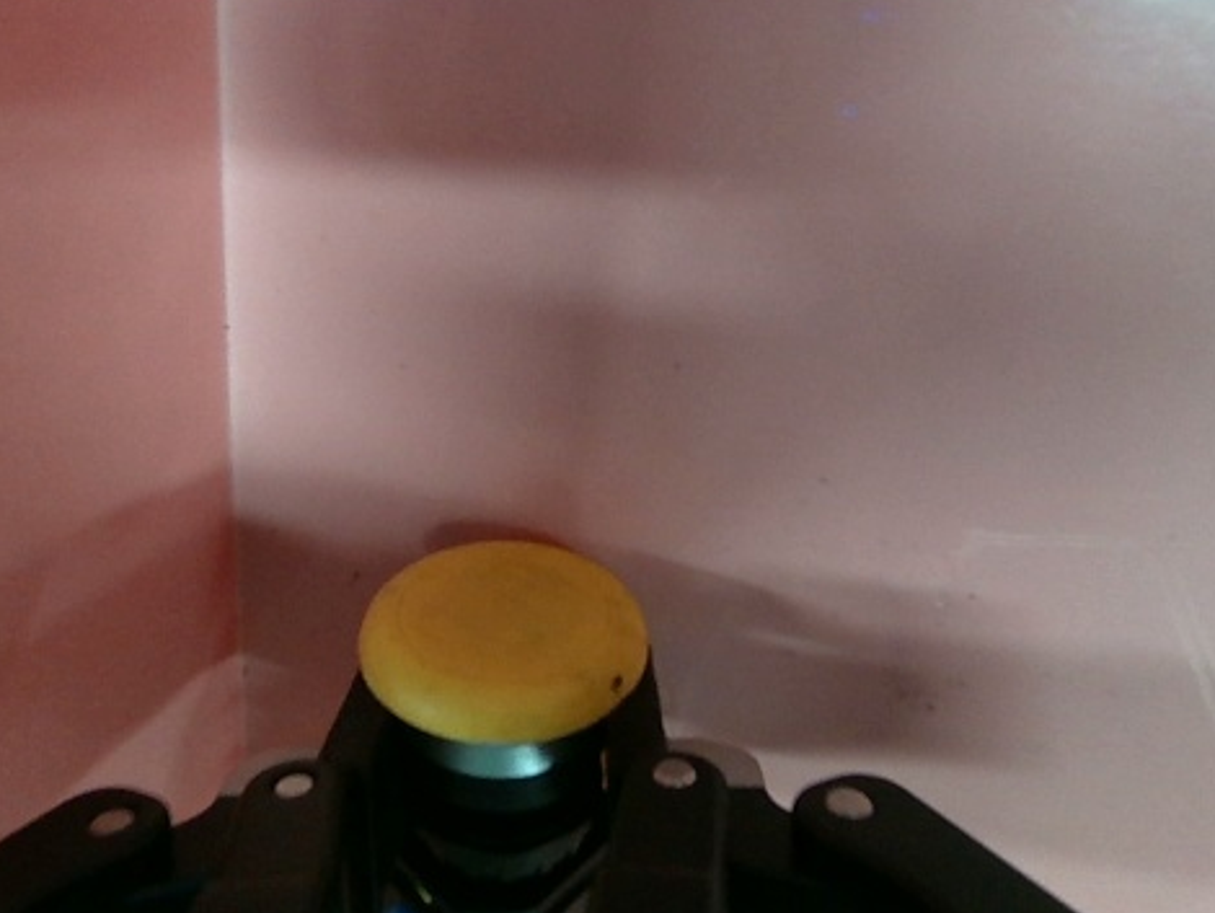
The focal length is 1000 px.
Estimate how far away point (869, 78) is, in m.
0.12
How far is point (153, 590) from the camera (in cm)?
15.8
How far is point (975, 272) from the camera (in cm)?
12.1
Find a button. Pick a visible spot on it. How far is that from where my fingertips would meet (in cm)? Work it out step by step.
Where the fingertips would meet: at (508, 702), depth: about 16.4 cm
Button: at (505, 645), depth: about 13.2 cm
Ahead = object depth - fingertip depth = 13.2 - 16.4 = -3.2 cm
Right of the fingertips: about 0.2 cm
Down from the fingertips: about -1.9 cm
Straight-line distance = sqrt(ahead^2 + right^2 + down^2) = sqrt((-3.2)^2 + 0.2^2 + (-1.9)^2) = 3.7 cm
